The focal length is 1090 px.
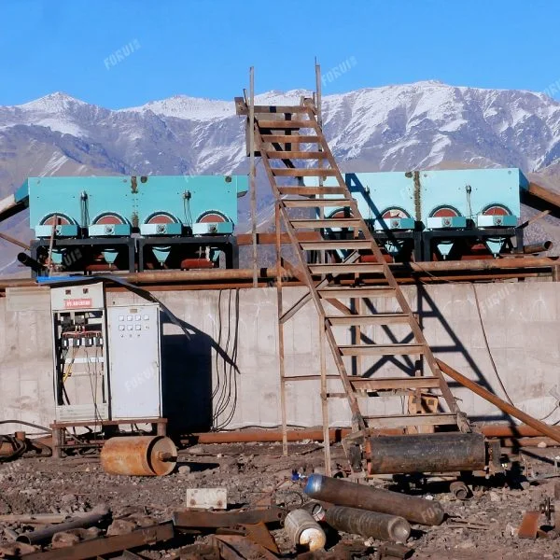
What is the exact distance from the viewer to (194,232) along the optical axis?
19.0m

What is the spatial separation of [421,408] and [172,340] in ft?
13.6

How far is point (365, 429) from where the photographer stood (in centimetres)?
1140

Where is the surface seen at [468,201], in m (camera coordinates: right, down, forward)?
(3.30, -1.38, 19.09)

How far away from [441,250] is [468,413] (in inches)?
150

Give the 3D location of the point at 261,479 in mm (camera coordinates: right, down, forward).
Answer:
(-218, 2391, 13062)

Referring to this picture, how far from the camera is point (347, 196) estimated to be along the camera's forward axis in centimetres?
1509

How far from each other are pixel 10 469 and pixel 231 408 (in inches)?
137

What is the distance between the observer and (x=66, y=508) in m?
11.5

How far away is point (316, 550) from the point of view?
962cm

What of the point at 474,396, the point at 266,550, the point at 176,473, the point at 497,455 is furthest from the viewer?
the point at 474,396

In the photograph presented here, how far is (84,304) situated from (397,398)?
4.81 m

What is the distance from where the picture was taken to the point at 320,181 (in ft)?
54.9

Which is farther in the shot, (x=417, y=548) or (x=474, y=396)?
(x=474, y=396)

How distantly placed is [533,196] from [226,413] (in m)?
7.45

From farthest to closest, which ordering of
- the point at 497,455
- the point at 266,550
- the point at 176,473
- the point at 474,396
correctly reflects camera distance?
the point at 474,396 → the point at 176,473 → the point at 497,455 → the point at 266,550

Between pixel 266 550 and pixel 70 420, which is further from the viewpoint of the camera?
pixel 70 420

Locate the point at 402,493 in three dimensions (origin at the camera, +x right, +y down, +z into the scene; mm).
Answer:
(1313, 2281, 11641)

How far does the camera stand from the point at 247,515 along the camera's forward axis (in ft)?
34.0

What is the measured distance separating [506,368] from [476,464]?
535cm

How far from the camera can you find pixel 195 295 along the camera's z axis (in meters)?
16.6

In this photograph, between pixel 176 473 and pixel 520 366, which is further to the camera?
pixel 520 366

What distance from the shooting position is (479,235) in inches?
750
